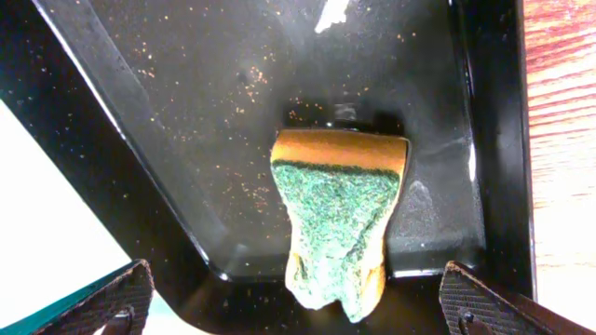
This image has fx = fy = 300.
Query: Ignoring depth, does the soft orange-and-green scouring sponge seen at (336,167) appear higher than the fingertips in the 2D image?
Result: yes
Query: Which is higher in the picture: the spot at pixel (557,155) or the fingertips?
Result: the spot at pixel (557,155)
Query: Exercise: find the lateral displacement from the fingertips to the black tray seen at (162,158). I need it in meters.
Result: 0.078m left
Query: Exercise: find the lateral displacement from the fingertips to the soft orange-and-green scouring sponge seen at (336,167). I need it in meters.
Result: 0.016m right
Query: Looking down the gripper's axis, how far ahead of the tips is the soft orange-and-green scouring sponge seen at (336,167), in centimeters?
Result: 3.8cm
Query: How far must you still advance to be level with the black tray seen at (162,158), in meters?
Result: 0.090m
